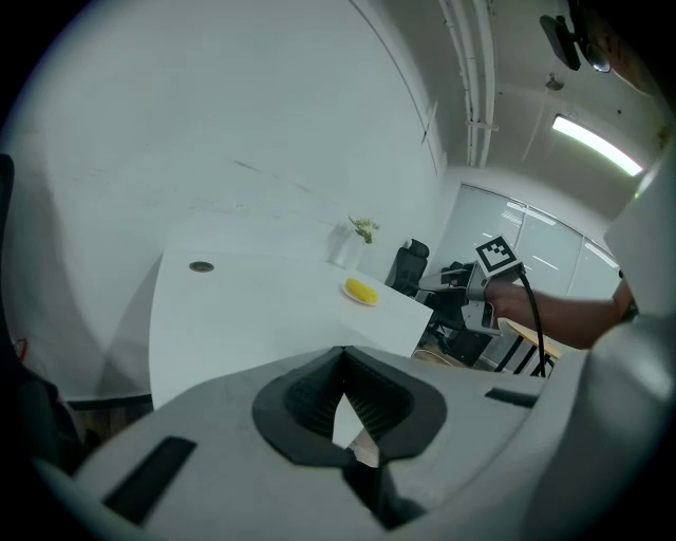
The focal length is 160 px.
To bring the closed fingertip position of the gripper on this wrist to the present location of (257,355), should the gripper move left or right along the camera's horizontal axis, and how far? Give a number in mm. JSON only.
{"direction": "left", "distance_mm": 140}

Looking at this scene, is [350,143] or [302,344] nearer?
[302,344]

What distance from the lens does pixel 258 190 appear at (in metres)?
0.541

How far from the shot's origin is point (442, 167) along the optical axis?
2022 mm

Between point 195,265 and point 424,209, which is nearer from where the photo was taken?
point 195,265

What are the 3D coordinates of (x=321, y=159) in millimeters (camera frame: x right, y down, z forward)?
(-87, -519, 668)

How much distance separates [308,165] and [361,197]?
44.8 cm

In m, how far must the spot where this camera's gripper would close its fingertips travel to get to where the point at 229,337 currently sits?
0.237

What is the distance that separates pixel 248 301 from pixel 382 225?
1248 mm

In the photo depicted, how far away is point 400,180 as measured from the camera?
125.3 centimetres

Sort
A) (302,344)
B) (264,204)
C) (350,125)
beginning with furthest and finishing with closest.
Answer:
(350,125) → (264,204) → (302,344)

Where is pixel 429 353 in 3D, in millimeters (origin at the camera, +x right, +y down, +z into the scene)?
(1188, 1131, 1829)

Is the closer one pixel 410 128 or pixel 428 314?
pixel 428 314

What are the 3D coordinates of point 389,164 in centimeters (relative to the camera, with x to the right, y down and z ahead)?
(36.9, -78.6, 105.2)

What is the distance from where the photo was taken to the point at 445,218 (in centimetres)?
236.3

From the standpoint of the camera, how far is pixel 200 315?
240 mm

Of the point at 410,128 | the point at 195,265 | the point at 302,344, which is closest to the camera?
the point at 302,344

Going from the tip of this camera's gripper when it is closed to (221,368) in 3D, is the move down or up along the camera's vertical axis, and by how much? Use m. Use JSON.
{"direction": "down", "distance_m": 0.086}

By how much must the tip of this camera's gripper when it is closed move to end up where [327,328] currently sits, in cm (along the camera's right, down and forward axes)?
(-3.6, 8.6, 25.2)

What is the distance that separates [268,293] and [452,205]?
9.946 feet

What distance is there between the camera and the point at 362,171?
0.896m

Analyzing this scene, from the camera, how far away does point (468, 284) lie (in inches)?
9.43

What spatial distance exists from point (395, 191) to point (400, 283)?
3.326 feet

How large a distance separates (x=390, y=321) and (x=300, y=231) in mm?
578

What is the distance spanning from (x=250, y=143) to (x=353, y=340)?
70.4 centimetres

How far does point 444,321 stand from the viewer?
1.832 m

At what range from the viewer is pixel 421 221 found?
6.801ft
